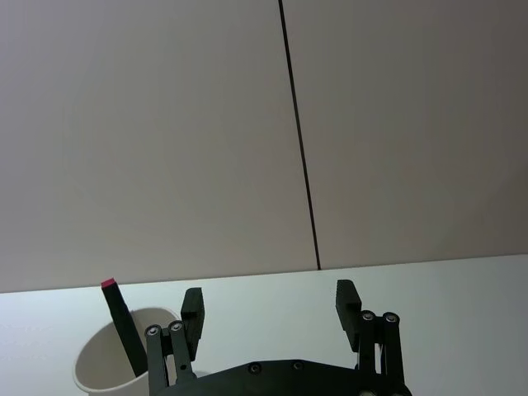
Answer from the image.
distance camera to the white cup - 28.9 centimetres
